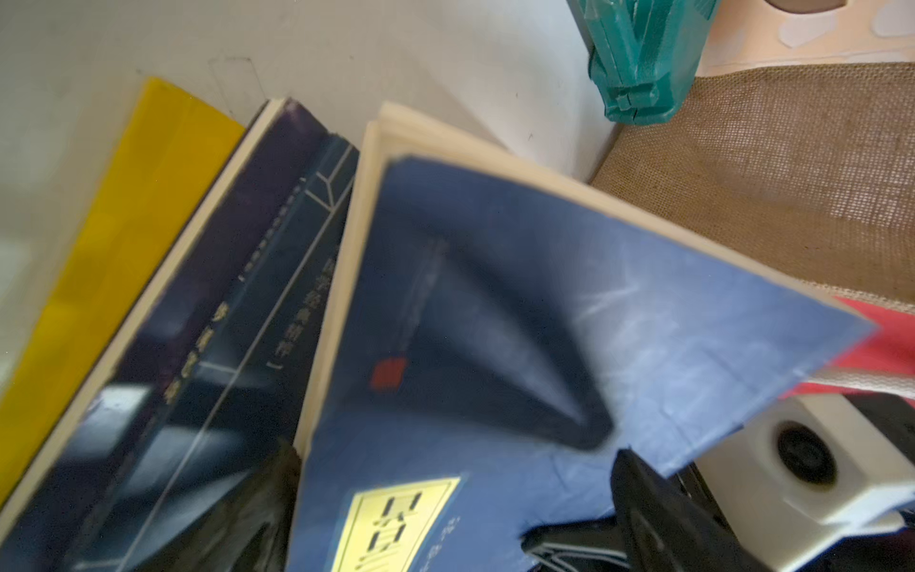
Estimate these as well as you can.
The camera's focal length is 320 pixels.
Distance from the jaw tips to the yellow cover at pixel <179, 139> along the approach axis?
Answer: 28 millimetres
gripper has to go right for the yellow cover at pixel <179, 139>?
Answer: no
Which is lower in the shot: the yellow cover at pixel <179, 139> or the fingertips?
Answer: the fingertips
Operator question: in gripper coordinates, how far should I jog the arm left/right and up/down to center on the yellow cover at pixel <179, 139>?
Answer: 72 millimetres left and 82 millimetres up
